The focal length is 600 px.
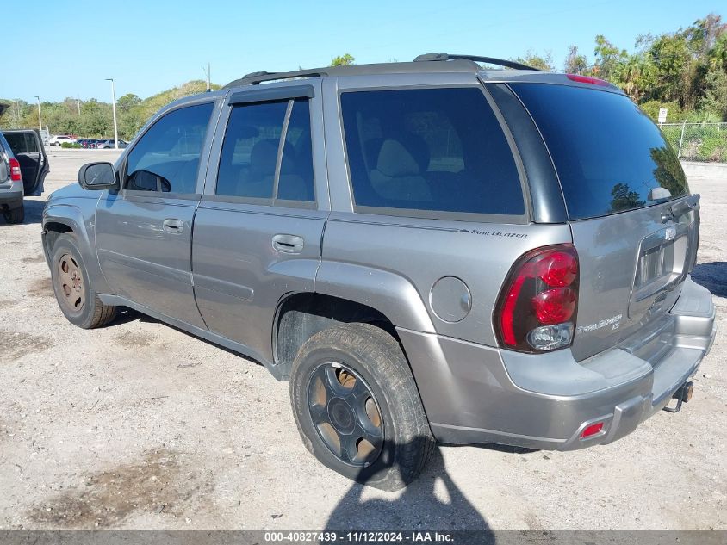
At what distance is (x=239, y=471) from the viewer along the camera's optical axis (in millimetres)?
3066

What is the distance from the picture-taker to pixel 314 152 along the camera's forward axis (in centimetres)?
299

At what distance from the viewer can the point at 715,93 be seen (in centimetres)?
3586

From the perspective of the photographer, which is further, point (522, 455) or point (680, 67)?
point (680, 67)

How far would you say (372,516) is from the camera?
2719 mm

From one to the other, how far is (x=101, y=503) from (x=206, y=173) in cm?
187

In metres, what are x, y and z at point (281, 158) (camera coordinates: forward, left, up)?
(3.18, 0.44, 0.60)

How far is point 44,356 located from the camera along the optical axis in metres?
4.51

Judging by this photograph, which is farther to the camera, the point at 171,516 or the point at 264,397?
the point at 264,397

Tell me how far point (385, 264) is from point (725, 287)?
5427 mm

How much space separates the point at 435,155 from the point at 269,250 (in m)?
1.00

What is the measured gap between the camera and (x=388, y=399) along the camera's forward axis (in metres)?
2.63

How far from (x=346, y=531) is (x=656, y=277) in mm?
1830

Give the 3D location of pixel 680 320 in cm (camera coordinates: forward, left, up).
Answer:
(311, -165, -25)

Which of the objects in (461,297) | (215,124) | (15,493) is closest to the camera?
(461,297)

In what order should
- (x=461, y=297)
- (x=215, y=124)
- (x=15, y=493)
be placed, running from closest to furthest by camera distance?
(x=461, y=297) → (x=15, y=493) → (x=215, y=124)

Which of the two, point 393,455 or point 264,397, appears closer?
point 393,455

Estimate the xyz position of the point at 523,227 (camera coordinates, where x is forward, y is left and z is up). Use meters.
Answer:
(2.26, -0.60, 0.17)

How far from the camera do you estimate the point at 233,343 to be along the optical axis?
3.58 meters

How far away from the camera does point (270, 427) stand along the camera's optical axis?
351cm

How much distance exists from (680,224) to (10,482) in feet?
11.6

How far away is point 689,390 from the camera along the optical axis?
2968 mm

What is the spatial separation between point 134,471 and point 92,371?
1.46m
